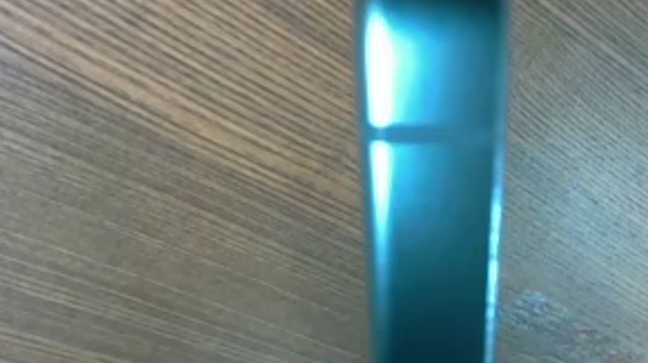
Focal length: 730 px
distance from the surface at x=248, y=337 to the surface at x=544, y=18 is roughly 6 inches
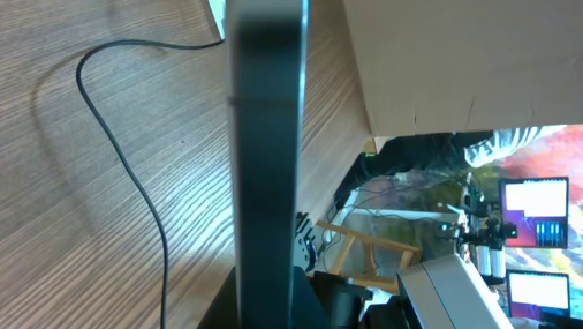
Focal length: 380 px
distance from the surface at x=173, y=141 to the surface at x=134, y=161 is roughly 2 inches
